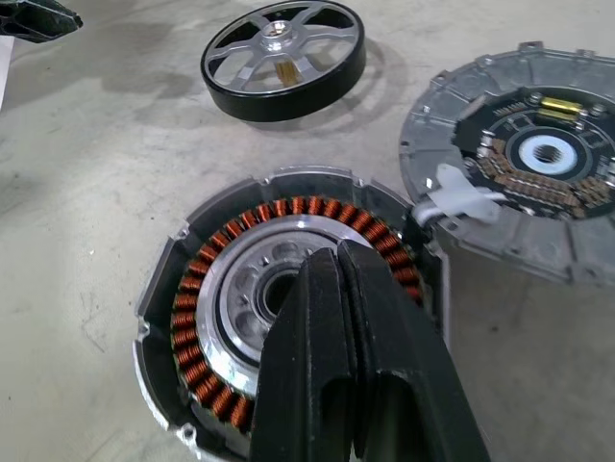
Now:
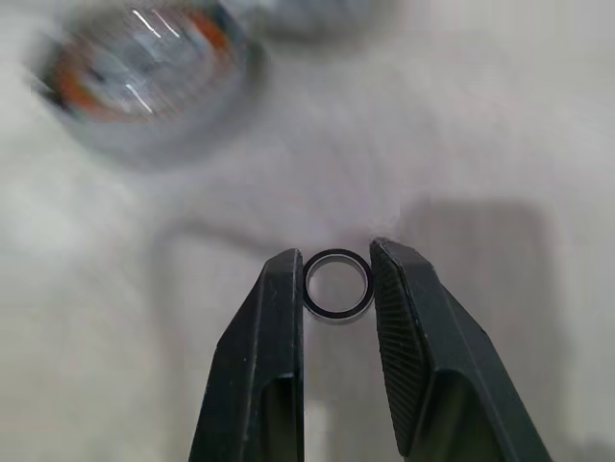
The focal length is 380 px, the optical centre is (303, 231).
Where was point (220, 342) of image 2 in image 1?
on the gripper
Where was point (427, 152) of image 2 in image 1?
out of view
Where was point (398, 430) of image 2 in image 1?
on the gripper
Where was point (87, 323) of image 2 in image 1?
out of view
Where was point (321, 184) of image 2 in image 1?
out of view
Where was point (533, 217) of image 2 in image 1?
out of view
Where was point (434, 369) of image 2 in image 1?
on the gripper
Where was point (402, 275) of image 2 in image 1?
on the gripper
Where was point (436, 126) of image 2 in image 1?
out of view
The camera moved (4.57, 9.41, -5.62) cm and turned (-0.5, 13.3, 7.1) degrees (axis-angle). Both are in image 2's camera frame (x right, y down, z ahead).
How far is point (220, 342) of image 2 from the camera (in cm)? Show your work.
In image 1: it moves with the camera, so can't triangulate
Estimated depth ≈ 6.9 cm
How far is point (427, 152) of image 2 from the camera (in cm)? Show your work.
In image 1: out of view, so can't triangulate
Estimated depth ≈ 16.0 cm
